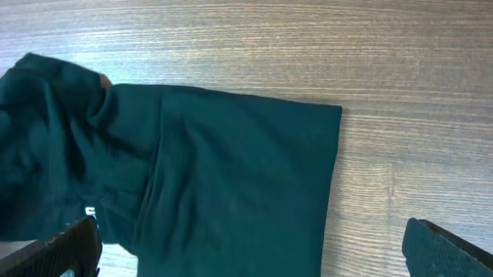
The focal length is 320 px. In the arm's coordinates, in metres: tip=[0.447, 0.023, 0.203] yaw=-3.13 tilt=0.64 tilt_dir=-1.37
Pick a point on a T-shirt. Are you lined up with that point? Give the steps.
T-shirt: at (195, 165)
Spot straight below the gripper: (290, 198)
Gap right in the image ≈ -0.097 m
Gap up in the image ≈ 0.031 m
Image right, in the arm's axes = (cos(yaw), sin(yaw)) = (cos(-3.13), sin(-3.13)) = (-1.000, -0.012)
Image up, in the arm's axes = (-sin(yaw), cos(yaw)) = (0.012, -1.000)
Move = gap right * image right + gap up * image up = -0.097 * (-1.000, -0.012) + 0.031 * (0.012, -1.000) = (0.097, -0.030) m
Goal = tip + move = (0.447, 0.023) + (0.097, -0.030) = (0.544, -0.007) m
Length of the move = sqrt(0.097^2 + (-0.030)^2) = 0.102 m
Lined up (within 0.02 m)? 0.102 >= 0.02, so no
